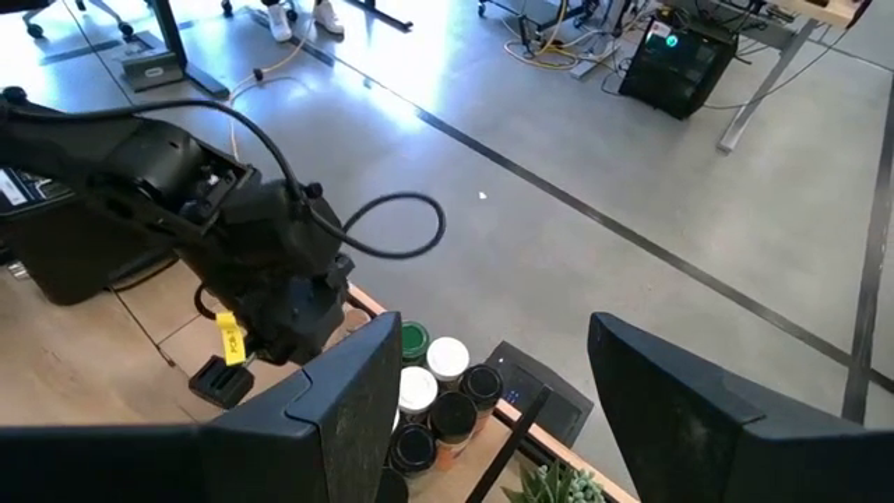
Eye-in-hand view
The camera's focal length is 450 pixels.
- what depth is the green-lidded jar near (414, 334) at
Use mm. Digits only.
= 486
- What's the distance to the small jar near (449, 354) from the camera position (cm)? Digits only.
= 47.5
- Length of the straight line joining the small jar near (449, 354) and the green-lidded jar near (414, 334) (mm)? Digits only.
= 43
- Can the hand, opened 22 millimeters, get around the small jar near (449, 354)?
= no
